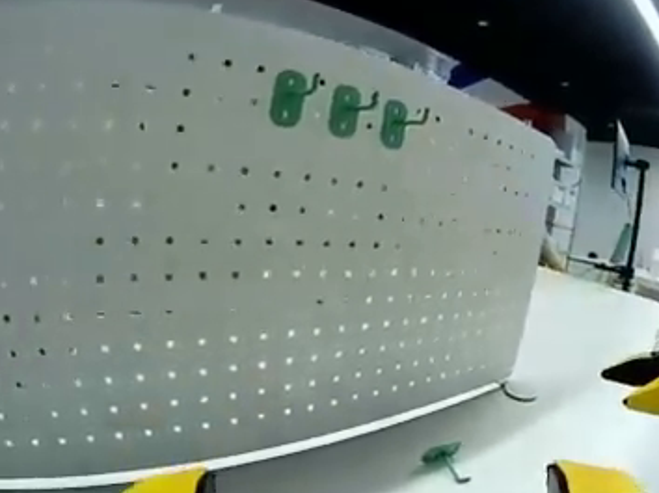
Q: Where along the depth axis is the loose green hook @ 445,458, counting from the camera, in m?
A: About 0.346m from the camera.
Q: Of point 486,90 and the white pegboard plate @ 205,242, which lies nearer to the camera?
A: The white pegboard plate @ 205,242 is in front.
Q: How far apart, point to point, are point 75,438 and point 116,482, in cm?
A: About 5.8cm apart.
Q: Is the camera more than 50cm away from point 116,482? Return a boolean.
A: False
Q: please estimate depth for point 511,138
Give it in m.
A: Point 511,138 sits about 0.425m away.
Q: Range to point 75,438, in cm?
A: It's 23.9cm away.
